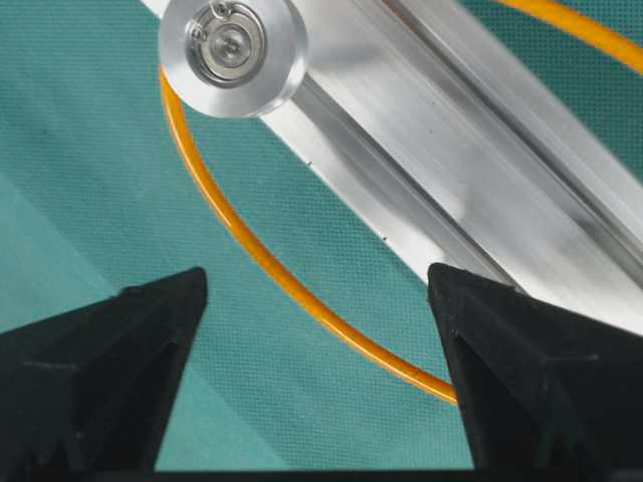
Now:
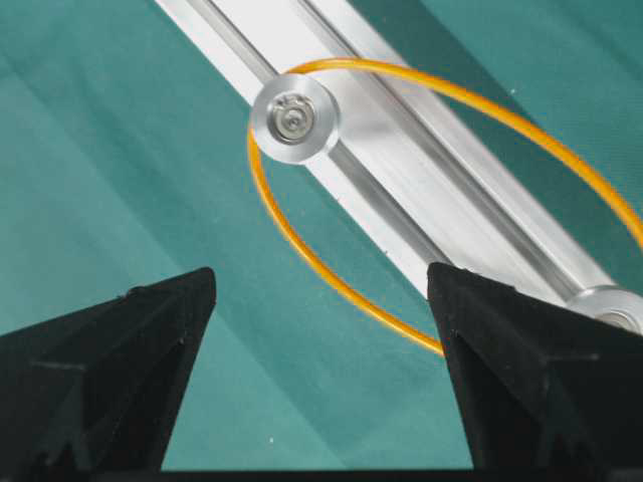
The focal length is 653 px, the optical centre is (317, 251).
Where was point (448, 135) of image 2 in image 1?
[475, 58]
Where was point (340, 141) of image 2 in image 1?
[307, 75]
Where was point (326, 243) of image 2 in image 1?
[294, 222]
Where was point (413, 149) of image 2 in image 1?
[420, 83]
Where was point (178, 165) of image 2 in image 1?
[76, 121]
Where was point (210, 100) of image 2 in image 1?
[112, 23]
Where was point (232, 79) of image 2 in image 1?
out of view
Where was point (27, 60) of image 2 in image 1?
out of view
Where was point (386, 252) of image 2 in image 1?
[381, 237]
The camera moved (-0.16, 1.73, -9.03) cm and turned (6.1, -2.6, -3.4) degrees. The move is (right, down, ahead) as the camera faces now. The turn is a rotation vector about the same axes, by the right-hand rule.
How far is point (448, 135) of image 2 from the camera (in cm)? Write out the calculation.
Same point in image 1: (475, 58)
Lens distortion: small
Without the rotation = (475, 58) rotated by (-6.1, 2.6, 3.4) degrees = (511, 140)
Disparity in x = 511 - 448 = 63 px
Pixels from centre = 511 - 317 = 194 px
Depth = (focal length · move right - pixels from centre · move ahead) / disparity = (653 · (-0.16) - 194 · (-9.03)) / 63 = (-104.48 - (-1751.82)) / 63 = 1647.34 / 63 = 26.1 cm
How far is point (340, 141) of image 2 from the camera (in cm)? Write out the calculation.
Same point in image 1: (307, 75)
Lens distortion: small
Without the rotation = (307, 75) rotated by (-6.1, 2.6, 3.4) degrees = (345, 148)
Disparity in y = 148 - 141 = 7 px, too small to triangulate
Depth by eye ≈ 27.4 cm
